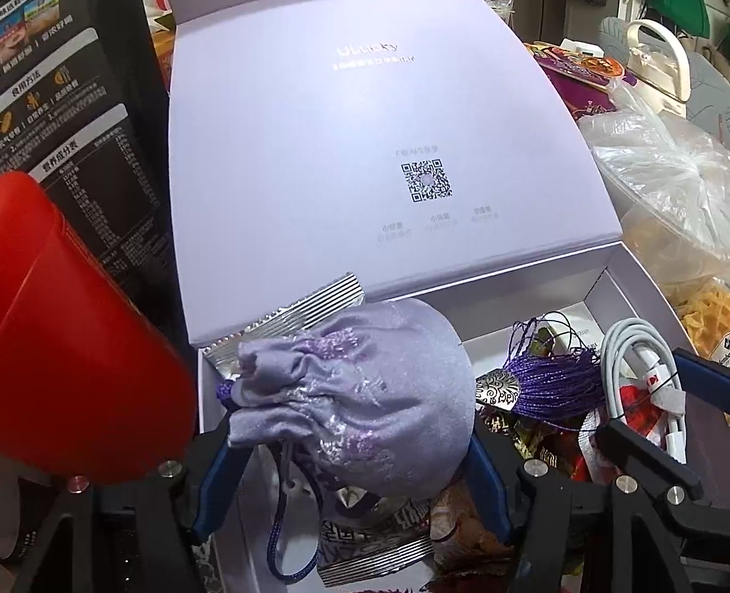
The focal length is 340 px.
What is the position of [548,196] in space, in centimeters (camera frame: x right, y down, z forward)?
(8.9, -4.9, 14.2)

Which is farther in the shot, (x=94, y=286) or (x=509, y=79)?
(x=509, y=79)

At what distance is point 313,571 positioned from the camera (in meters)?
0.112

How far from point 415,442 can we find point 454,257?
8.0 centimetres

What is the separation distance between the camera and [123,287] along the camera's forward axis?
0.521 ft

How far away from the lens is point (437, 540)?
9.2 cm

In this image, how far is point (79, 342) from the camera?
0.273 feet

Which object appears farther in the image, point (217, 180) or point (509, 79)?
point (509, 79)

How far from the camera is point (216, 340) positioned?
0.395ft

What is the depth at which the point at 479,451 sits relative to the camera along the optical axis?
8.3 centimetres

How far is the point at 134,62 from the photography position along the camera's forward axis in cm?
10.8

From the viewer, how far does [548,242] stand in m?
0.138

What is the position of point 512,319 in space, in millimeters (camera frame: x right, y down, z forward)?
(80, 12, 170)

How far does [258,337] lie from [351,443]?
60 mm

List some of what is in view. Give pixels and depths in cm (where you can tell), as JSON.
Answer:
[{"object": "plump lavender drawstring pouch", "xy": [368, 380], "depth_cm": 7.7}, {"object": "open lavender gift box", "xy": [622, 261], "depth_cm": 14.7}, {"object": "tall black food bag", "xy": [48, 104]}, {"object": "purple tassel", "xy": [555, 385], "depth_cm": 10.7}, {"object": "red container", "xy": [31, 336]}, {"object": "coiled white cable", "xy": [644, 374]}]

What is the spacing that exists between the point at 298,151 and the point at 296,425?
111 millimetres

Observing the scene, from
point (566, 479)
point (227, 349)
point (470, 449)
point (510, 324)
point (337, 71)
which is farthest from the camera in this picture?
point (510, 324)
